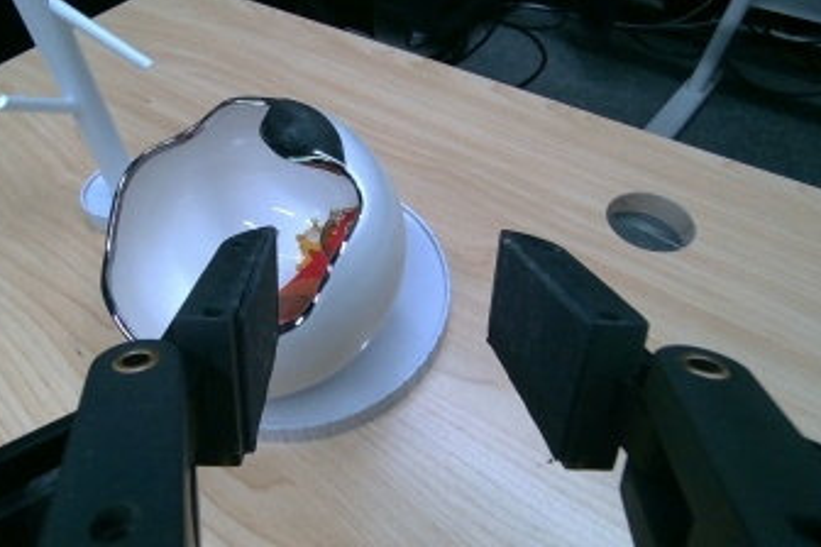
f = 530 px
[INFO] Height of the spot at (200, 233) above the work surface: 49 mm
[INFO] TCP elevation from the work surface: 154 mm
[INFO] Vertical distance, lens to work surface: 245 mm
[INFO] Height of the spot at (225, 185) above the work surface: 65 mm
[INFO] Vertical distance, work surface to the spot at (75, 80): 97 mm
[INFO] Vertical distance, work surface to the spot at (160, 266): 51 mm
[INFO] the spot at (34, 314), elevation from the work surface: 0 mm
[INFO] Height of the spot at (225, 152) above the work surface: 79 mm
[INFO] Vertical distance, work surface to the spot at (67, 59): 108 mm
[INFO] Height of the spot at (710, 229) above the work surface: 0 mm
